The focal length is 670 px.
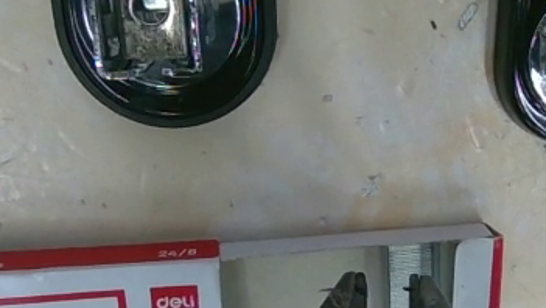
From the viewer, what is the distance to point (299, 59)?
5.72 inches

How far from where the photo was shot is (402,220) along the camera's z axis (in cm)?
15.6

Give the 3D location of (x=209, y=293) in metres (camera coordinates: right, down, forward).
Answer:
(-0.013, 0.030, 0.149)

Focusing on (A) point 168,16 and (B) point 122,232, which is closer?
(A) point 168,16

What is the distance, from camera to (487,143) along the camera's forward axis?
0.494 ft

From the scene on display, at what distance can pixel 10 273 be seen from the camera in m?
0.146

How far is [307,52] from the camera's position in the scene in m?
0.145

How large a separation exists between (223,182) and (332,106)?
3.0 cm

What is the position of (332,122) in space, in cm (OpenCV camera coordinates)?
(1.3, -0.7, 14.9)

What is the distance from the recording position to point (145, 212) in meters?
0.155

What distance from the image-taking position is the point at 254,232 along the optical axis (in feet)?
0.516

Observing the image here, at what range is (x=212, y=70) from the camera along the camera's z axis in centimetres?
13.6

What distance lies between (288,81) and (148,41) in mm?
40

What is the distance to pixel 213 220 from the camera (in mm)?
156

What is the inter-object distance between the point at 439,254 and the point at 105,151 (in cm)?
7.9

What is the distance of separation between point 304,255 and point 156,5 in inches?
2.72

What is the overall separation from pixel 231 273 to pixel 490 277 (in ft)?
0.202

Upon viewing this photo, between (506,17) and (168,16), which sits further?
(506,17)

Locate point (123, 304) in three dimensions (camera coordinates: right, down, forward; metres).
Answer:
(-0.031, 0.032, 0.148)

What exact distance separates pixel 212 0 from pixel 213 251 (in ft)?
0.177
